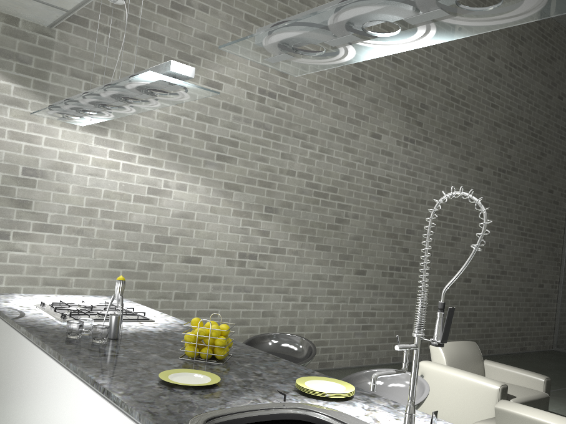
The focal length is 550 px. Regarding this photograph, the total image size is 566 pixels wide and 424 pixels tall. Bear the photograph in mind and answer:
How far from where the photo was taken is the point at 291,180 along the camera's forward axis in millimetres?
6192

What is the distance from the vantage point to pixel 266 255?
6.02 meters

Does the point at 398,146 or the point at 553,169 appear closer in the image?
the point at 398,146

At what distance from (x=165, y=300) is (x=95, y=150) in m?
1.53

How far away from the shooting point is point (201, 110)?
5.45 m

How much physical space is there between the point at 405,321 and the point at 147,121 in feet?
14.7

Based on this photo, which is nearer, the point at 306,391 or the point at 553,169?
the point at 306,391

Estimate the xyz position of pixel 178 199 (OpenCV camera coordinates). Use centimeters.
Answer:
(-100, -12, 533)

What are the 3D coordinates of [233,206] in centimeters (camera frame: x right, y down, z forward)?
(-51, -5, 572)

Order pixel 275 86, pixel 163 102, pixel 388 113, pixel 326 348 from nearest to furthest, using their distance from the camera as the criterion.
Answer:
pixel 163 102
pixel 275 86
pixel 326 348
pixel 388 113

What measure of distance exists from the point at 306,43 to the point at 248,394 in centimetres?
116

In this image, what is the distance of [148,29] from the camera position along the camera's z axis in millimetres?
5081

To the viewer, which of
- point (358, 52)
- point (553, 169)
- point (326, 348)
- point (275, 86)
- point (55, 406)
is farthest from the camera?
point (553, 169)

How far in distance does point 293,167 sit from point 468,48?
3.86 m

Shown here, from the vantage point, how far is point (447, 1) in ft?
3.69

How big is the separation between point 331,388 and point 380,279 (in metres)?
5.32

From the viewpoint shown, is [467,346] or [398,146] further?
[398,146]

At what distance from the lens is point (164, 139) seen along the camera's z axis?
17.1ft

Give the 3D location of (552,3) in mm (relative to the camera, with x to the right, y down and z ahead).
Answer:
(527, -408, 1076)

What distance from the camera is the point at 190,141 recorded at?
5389mm

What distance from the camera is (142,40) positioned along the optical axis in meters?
5.05

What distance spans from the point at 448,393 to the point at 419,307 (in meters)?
3.67

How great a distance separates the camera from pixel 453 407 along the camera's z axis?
4.74m
